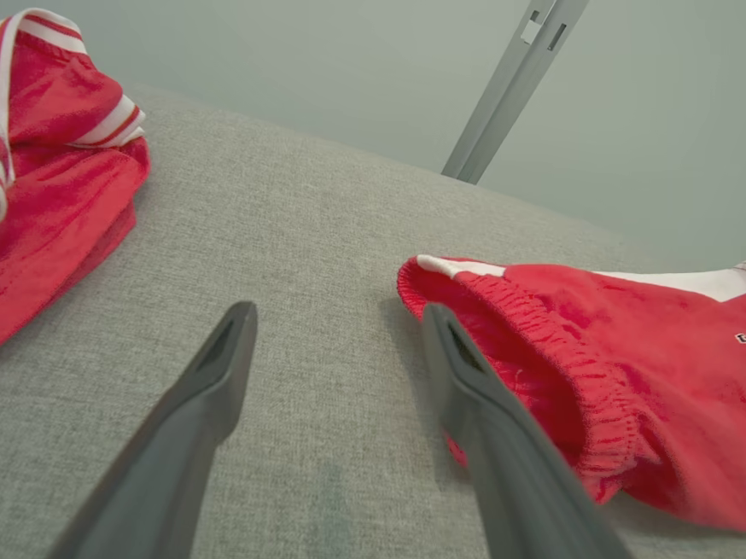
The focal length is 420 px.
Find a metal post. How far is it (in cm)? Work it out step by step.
Position in the image: (502, 86)
Edge pixels: (492, 74), (531, 96)
Size in the image = √((531 - 492)² + (96 - 74)²) = 45 px
Real size ≈ 7.0 cm
Depth = focal length · real size / size in the image = 420 · 7.0 / 45 = 65.3 cm
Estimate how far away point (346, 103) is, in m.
0.628
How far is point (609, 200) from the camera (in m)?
0.736
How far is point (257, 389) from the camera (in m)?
0.159
